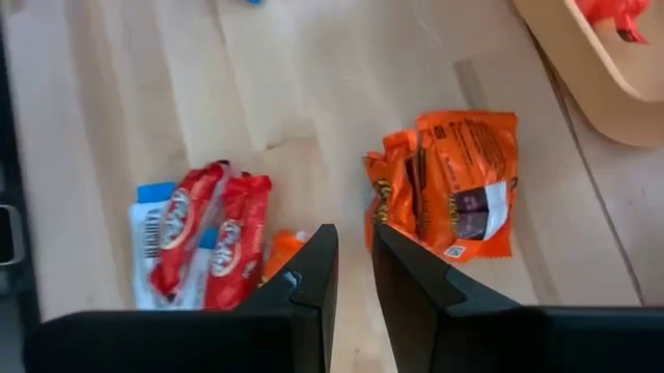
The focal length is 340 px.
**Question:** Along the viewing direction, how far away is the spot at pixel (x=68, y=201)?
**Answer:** 24.6 centimetres.

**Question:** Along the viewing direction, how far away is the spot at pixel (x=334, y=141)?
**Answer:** 20.4 centimetres.

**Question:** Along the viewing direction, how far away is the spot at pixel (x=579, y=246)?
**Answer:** 17.0 centimetres.

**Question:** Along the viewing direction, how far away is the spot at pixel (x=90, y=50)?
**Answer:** 25.4 centimetres.

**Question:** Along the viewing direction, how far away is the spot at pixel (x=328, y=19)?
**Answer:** 21.3 centimetres.

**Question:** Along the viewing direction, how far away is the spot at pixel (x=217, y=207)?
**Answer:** 20.8 centimetres.

